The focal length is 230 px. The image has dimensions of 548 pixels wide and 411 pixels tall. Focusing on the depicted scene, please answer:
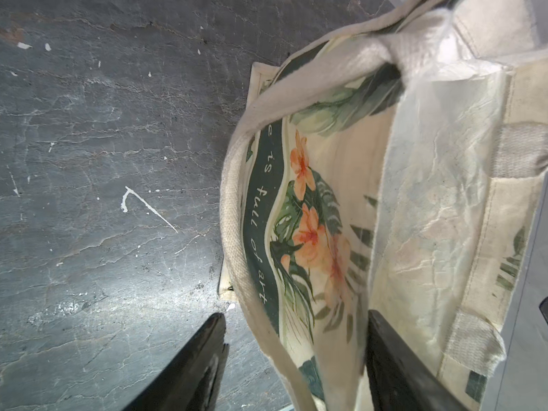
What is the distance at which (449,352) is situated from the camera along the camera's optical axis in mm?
188

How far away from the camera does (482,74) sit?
14.7 cm

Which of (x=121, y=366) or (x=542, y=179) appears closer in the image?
(x=542, y=179)

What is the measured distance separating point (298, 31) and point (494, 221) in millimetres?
313

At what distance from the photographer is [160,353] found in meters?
0.298

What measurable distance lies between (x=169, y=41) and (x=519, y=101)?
31.3 cm

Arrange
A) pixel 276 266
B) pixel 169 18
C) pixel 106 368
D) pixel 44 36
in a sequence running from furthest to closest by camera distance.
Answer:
pixel 106 368 > pixel 169 18 > pixel 44 36 > pixel 276 266

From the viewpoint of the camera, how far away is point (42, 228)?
0.749 feet

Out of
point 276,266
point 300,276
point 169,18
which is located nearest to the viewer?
point 300,276

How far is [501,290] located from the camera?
0.167 m

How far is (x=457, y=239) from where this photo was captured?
0.618 feet

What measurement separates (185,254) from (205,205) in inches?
2.38

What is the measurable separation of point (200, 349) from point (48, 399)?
11.77 inches

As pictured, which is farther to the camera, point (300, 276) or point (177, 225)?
point (177, 225)

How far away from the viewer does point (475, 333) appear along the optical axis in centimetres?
17.8

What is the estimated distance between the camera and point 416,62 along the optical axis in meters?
0.063

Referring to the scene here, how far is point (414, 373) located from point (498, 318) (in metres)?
0.188

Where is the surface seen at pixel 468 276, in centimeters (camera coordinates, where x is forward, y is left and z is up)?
(18.2, -16.5, -5.7)

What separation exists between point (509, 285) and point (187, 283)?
0.321 metres

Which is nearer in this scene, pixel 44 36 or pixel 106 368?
pixel 44 36

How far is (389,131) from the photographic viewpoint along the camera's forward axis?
0.223 ft

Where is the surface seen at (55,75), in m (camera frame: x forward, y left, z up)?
(0.213, 0.187, 0.105)

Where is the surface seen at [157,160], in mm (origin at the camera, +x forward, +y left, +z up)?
(261, 125, 46)
